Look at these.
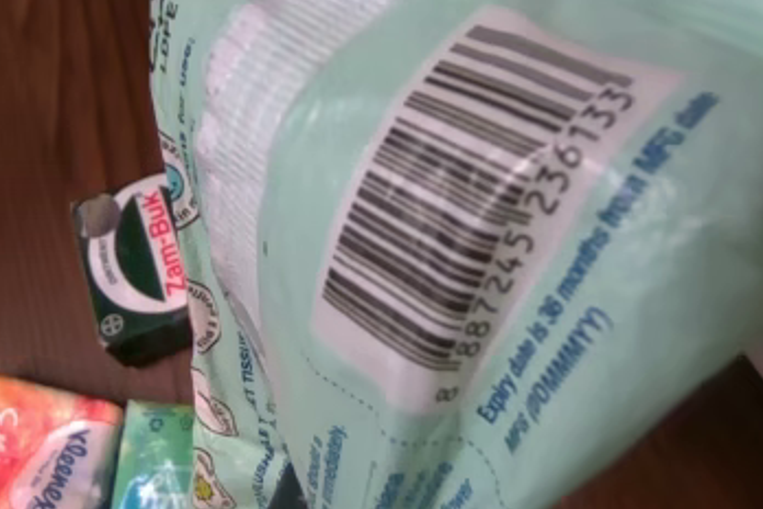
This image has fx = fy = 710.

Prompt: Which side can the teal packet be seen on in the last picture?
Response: right

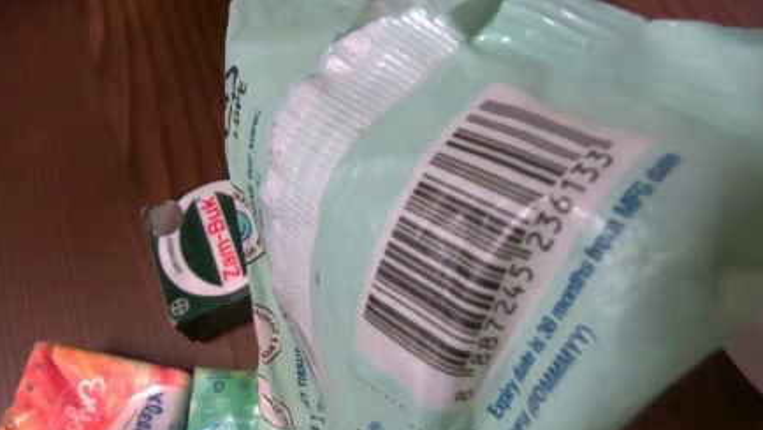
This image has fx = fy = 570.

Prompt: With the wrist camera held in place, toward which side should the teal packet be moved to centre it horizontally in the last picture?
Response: left

